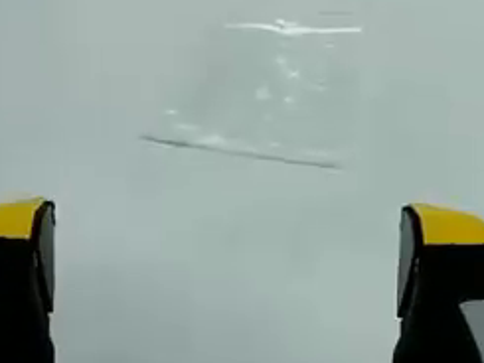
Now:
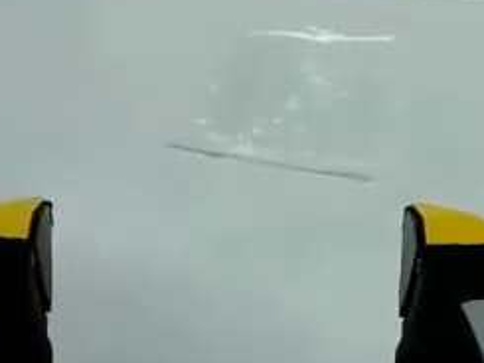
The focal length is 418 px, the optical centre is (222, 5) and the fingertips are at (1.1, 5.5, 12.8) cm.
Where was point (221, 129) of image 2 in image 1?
[192, 121]
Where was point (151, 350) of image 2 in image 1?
[137, 342]
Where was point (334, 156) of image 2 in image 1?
[306, 147]
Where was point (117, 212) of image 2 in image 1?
[96, 203]
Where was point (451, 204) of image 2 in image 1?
[447, 204]
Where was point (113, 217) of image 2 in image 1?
[93, 209]
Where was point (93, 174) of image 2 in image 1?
[72, 165]
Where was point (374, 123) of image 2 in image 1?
[345, 114]
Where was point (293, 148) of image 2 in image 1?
[264, 139]
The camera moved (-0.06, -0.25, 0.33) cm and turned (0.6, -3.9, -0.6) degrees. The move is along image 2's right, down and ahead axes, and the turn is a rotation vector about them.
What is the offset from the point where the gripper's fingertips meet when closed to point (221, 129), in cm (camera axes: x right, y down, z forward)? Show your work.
Match in image 1: (192, 121)
Lens distortion: small
Corrected for the turn = (192, 121) rotated by (-0.6, 3.9, 0.6) degrees = (219, 125)
Shift in y = 125 - 129 = -4 px, too small to triangulate
Depth ≈ 35.6 cm
Right of the camera ≈ -0.1 cm
Down from the camera ≈ 11.0 cm
From the fingertips = (right, down, depth) - fingertips = (-0.1, 11.0, 35.6) - (1.1, 5.5, 12.8) = (-1.2, 5.5, 22.8) cm
Is that point where the fingertips would close? no
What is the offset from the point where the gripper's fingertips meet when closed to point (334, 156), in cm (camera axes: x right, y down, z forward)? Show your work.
Match in image 1: (306, 147)
Lens distortion: too large to triangulate
Depth ≈ 30.1 cm
Right of the camera ≈ 8.7 cm
Down from the camera ≈ 11.8 cm
From the fingertips = (right, down, depth) - fingertips = (8.7, 11.8, 30.1) - (1.1, 5.5, 12.8) = (7.6, 6.3, 17.3) cm
Is that point where the fingertips would close? no
